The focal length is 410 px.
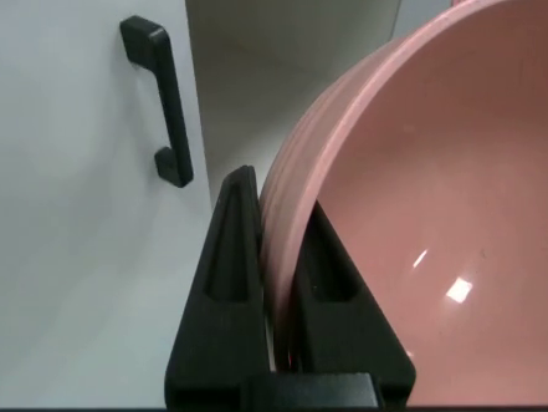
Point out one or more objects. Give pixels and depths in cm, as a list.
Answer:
- pink bowl (461, 202): 17.5 cm

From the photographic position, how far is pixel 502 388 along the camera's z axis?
173 mm

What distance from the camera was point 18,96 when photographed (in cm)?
14.6

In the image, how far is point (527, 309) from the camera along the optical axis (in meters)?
0.180

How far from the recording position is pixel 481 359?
0.585 feet

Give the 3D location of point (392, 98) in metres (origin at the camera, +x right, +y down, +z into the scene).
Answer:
(0.038, -0.035, 0.135)

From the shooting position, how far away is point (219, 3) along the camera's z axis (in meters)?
0.674

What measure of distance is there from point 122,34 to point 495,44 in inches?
5.78

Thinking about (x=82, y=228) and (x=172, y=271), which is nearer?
(x=82, y=228)

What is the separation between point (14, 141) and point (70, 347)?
0.476 ft

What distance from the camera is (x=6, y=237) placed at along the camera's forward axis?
16.9 cm

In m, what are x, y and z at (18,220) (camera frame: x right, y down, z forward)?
(-0.114, 0.007, 0.170)

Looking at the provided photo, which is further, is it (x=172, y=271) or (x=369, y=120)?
(x=172, y=271)

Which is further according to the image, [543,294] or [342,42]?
[342,42]

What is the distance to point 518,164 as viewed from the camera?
0.550ft

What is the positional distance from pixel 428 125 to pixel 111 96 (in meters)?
0.138

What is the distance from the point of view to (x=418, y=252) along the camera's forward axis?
17.6 centimetres

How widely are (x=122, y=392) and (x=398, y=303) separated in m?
0.257
